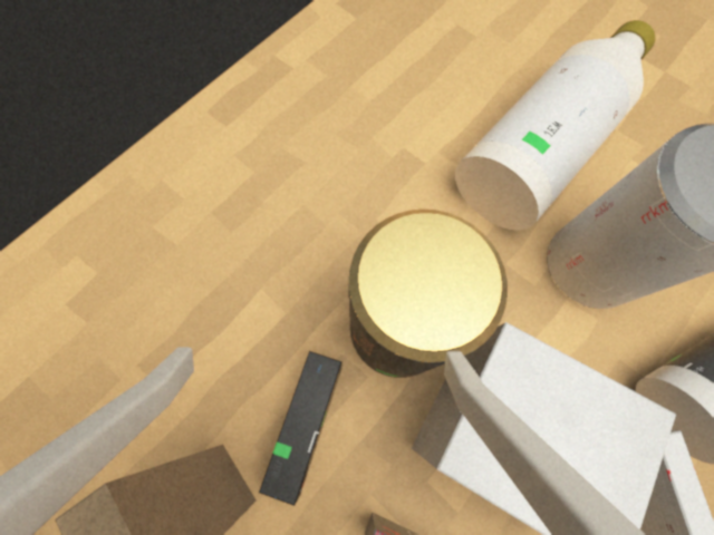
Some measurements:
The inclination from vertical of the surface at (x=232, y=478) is 0°.
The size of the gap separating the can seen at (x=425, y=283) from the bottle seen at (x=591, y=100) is 7.4 cm.
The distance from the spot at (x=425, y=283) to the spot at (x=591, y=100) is 19.6 cm.
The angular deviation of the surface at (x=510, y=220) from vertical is 0°.
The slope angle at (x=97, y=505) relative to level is 0°.
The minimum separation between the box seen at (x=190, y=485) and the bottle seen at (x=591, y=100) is 23.6 cm.
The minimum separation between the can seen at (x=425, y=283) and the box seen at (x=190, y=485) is 10.1 cm.
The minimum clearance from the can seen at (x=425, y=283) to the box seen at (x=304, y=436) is 1.2 cm.
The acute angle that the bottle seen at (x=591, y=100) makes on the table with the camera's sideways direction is 48°.
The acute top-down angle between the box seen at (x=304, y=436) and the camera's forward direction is 16°.
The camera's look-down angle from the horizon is 72°.
